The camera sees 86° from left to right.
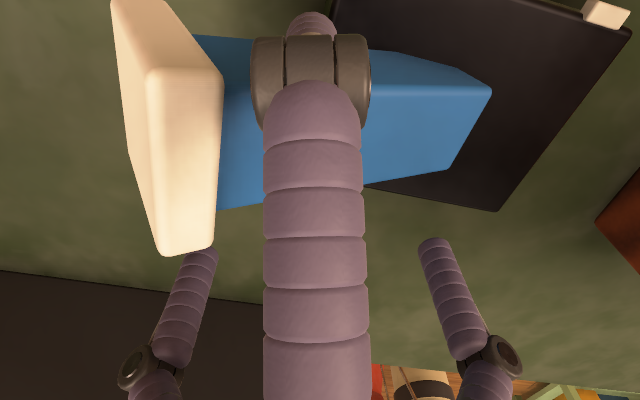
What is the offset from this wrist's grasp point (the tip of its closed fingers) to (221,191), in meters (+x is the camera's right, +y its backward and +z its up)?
(-0.026, 0.036, 0.002)

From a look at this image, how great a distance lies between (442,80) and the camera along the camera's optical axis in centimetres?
12.4

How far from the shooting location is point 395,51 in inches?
5.48

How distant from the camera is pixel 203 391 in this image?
250 mm

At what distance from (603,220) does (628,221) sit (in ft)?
0.059

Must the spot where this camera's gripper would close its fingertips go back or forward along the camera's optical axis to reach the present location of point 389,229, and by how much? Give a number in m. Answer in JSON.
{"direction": "forward", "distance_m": 0.126}

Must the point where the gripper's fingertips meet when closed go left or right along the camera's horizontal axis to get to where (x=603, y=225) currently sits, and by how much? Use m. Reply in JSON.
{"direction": "right", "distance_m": 0.201}

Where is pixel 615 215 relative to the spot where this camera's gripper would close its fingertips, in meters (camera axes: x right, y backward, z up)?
(0.202, -0.102, -0.011)

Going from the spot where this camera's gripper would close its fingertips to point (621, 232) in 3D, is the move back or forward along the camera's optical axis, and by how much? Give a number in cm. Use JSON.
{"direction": "forward", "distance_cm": 9.7}

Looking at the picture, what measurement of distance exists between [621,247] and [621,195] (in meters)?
0.035

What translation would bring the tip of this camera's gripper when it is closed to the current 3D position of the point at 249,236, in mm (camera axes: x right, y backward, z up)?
(-52, -129, -29)

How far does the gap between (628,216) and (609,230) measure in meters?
0.016

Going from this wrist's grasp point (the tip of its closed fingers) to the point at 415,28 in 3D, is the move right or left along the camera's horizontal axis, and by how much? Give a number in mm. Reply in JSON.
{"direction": "right", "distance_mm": 38}

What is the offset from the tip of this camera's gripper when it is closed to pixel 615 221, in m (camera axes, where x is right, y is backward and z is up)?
(0.202, -0.101, -0.015)

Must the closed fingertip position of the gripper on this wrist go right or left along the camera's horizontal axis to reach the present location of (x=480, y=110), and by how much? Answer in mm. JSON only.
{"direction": "right", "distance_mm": 65}

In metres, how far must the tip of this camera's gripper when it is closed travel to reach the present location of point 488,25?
0.094

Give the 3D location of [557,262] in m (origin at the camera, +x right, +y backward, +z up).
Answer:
(0.196, -0.285, -0.052)

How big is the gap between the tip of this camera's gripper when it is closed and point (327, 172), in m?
0.091

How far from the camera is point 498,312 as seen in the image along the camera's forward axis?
1.084 ft

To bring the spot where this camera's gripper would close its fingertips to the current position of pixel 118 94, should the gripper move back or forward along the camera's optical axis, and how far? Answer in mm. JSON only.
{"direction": "forward", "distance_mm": 58}
